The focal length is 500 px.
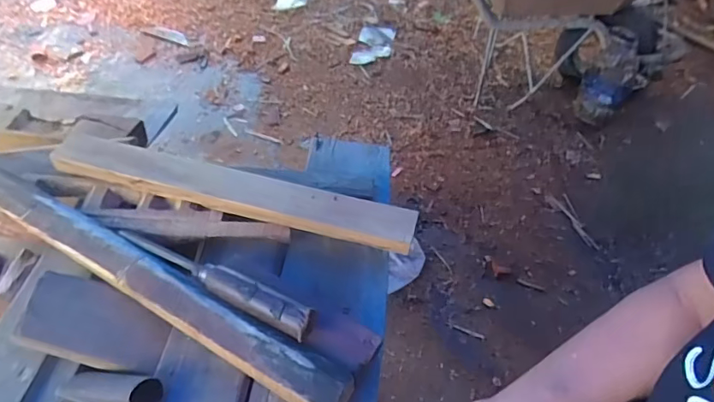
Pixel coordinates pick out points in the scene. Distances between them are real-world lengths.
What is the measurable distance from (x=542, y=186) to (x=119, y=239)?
1386mm

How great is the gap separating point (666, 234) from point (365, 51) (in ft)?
4.354

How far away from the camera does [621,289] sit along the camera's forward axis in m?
1.356

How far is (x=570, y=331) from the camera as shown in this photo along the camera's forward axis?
1267 millimetres

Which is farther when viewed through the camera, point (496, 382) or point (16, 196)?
point (496, 382)

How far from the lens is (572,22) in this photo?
178.6 centimetres

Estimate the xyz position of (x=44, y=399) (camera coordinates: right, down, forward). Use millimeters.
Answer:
(-291, 185, 466)

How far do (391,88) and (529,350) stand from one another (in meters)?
1.145

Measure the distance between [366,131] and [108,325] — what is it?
1394 millimetres

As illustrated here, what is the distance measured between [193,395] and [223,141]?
1.394 meters

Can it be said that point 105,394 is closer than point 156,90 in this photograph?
Yes

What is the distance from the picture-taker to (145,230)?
1.854ft

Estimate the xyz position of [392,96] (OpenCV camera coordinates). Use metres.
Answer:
(0.138, -0.408, 1.949)

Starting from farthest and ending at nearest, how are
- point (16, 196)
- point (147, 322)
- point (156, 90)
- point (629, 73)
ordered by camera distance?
point (156, 90) > point (629, 73) > point (16, 196) > point (147, 322)

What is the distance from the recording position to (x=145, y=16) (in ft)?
7.946

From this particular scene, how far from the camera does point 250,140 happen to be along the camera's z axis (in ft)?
5.786

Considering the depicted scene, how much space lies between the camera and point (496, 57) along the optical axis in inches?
85.56

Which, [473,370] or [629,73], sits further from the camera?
[629,73]

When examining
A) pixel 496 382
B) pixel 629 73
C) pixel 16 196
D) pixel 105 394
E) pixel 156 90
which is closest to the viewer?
pixel 105 394

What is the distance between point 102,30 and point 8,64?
0.423 metres

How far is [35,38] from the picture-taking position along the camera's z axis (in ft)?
7.480

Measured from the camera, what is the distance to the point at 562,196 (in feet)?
5.245

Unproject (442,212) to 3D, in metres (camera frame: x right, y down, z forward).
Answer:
(0.261, 0.035, 1.535)
